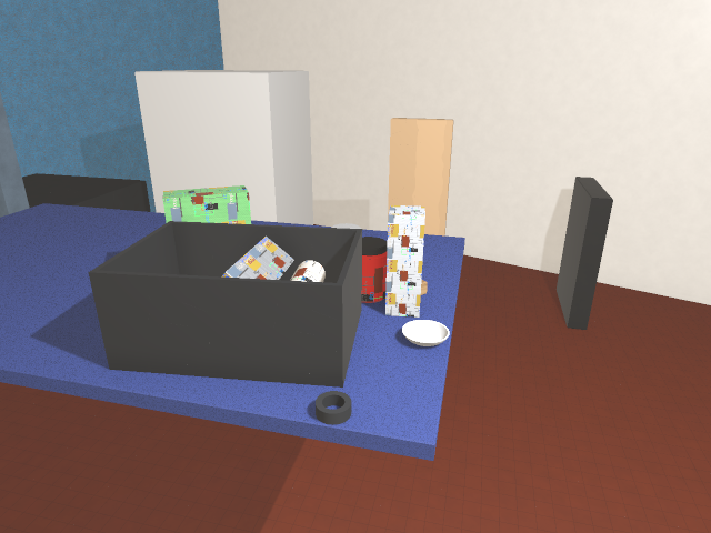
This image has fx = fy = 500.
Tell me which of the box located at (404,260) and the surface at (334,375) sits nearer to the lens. surface at (334,375)
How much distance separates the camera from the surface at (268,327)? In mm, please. 736
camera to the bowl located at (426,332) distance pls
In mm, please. 908
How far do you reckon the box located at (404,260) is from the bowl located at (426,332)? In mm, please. 138
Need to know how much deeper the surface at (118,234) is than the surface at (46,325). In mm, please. 491
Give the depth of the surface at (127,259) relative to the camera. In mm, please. 821
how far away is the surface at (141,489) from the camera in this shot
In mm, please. 1686
